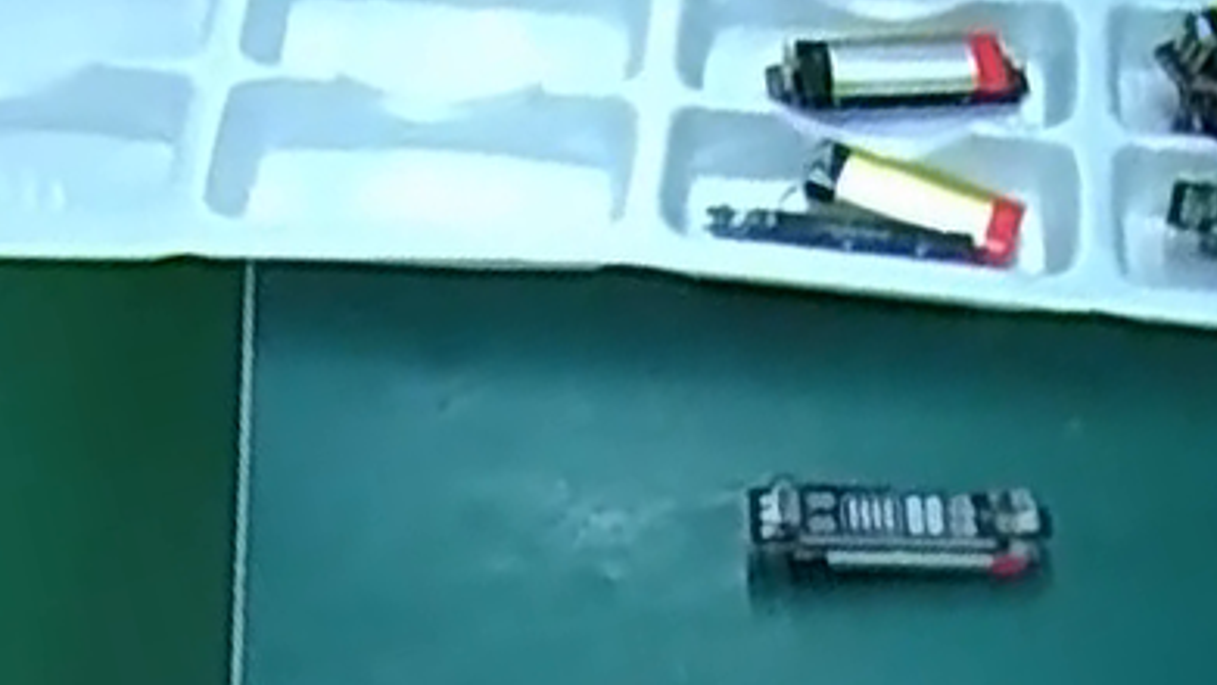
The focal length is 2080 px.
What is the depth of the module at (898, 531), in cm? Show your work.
Endpoints: (747, 531), (1051, 531)
Real size: about 7.0 cm
Apparent size = 1051 - 747 = 304 px
Depth = focal length * real size / apparent size = 2080 * 7.0 / 304 = 47.9 cm
